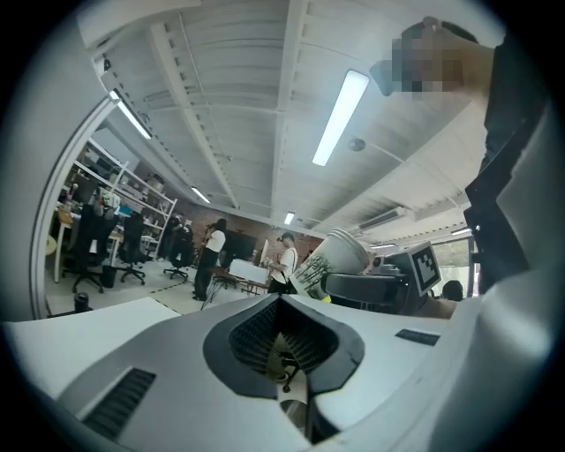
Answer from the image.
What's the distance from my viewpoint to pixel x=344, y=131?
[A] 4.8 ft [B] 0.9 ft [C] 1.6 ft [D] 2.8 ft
A
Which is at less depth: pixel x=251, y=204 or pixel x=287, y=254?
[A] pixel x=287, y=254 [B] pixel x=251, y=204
A
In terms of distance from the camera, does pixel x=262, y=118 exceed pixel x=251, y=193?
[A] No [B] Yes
A
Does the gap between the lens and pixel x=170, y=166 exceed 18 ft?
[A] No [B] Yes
A
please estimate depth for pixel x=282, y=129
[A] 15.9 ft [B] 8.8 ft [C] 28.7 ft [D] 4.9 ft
D
